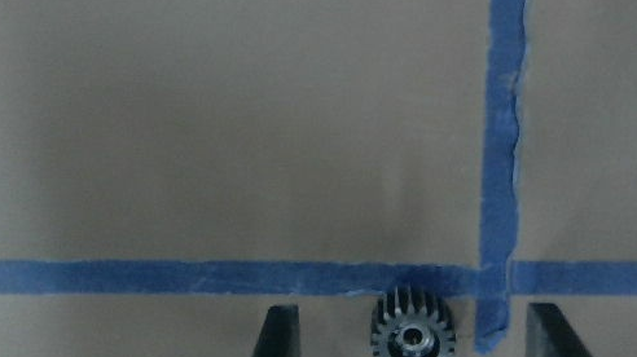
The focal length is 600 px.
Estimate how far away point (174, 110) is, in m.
0.15
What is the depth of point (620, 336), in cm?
16.3
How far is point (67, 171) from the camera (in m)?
0.15
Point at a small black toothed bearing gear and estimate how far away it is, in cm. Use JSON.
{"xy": [411, 335], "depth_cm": 15.8}
